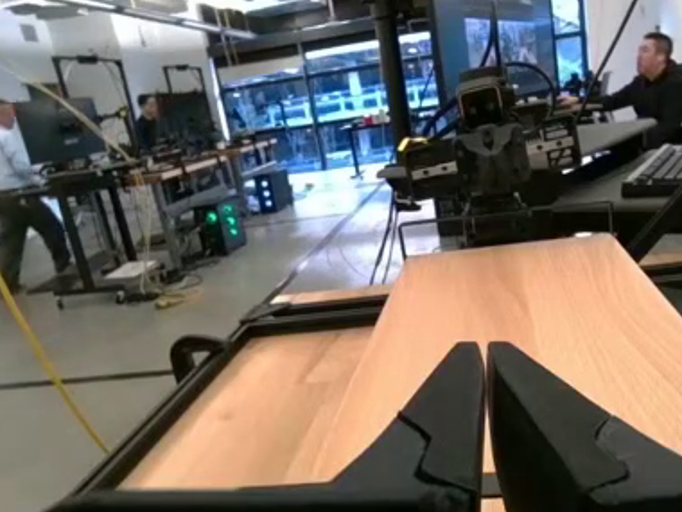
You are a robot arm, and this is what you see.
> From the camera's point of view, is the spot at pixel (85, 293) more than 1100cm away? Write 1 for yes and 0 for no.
0
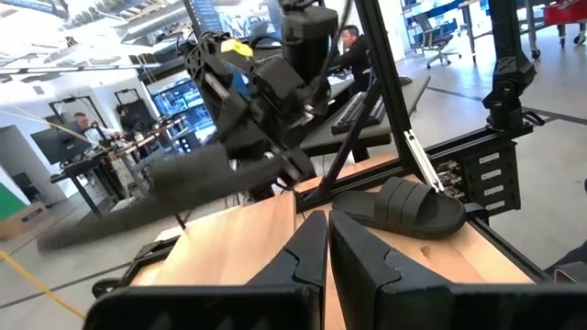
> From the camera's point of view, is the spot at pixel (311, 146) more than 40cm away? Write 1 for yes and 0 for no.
1
